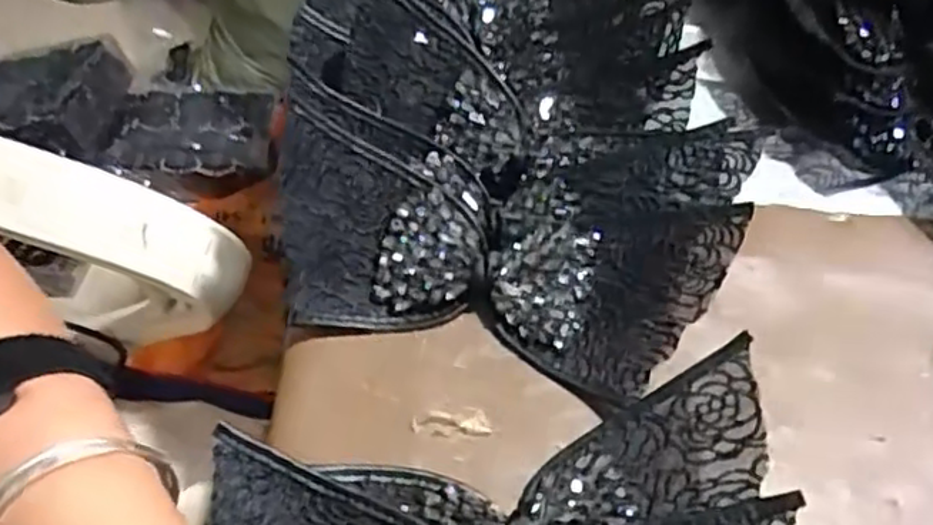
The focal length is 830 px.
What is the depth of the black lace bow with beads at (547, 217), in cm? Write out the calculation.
Opposite edges: (283, 144), (742, 242)
Real span ≈ 21.0 cm
Span in pixels = √((742 − 283)² + (242 − 144)²) = 469 px
Distance from the camera = focal length × real span / span in pixels = 830 × 21.0 / 469 = 37.2 cm
